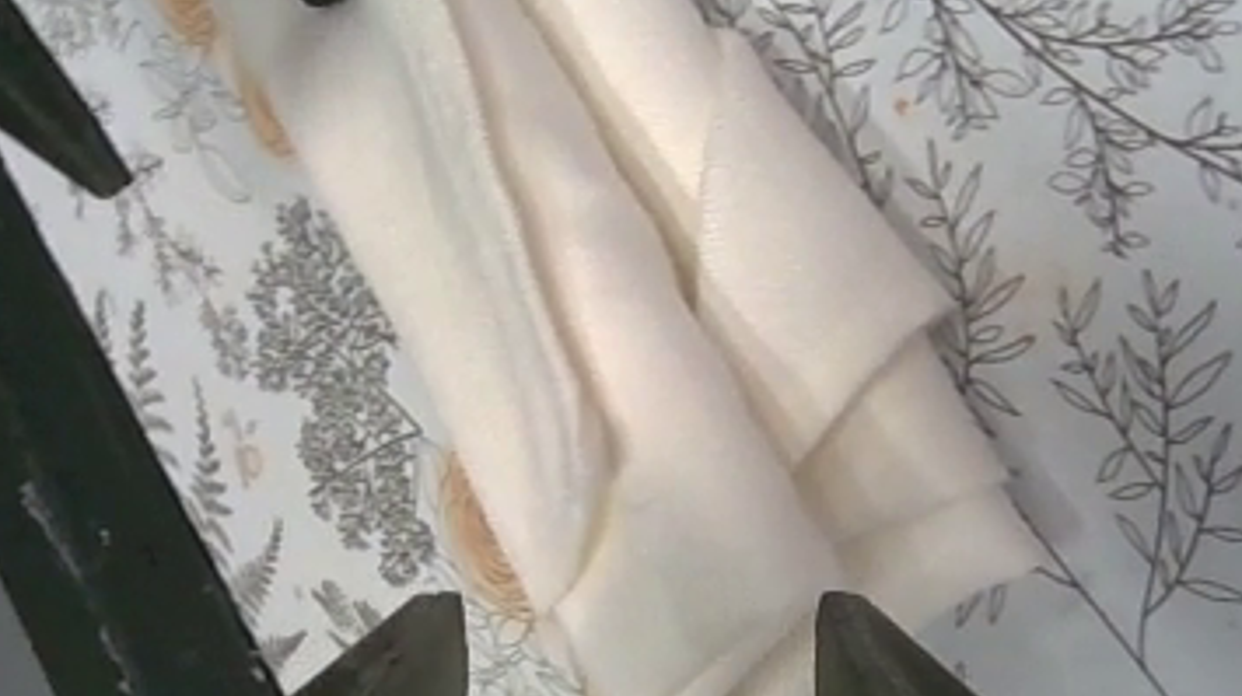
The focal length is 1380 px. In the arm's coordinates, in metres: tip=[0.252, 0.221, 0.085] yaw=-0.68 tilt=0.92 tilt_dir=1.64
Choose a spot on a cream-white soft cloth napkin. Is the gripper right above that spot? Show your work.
Cream-white soft cloth napkin: pixel (659, 316)
Going straight down, the gripper lands at: (912, 517)
Error right in the picture ≈ -0.034 m
Error up in the picture ≈ 0.026 m
Picture right, in the arm's axes = (cos(yaw), sin(yaw)) = (cos(-0.68), sin(-0.68)) = (0.778, -0.629)
Picture up, in the arm's axes = (-sin(yaw), cos(yaw)) = (0.629, 0.778)
Move = error right * picture right + error up * picture up = -0.034 * (0.778, -0.629) + 0.026 * (0.629, 0.778) = (-0.010, 0.042) m
Target = tip + move = (0.252, 0.221) + (-0.010, 0.042) = (0.242, 0.263) m
Length of the move = sqrt((-0.010)^2 + 0.042^2) = 0.043 m
Lined up (within 0.02 m)? 0.043 >= 0.02, so no
